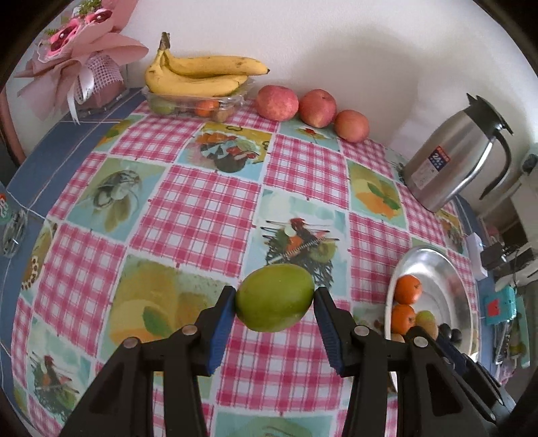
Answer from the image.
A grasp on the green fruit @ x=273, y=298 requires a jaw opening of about 4 centimetres.
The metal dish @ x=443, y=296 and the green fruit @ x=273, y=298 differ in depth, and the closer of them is the green fruit.
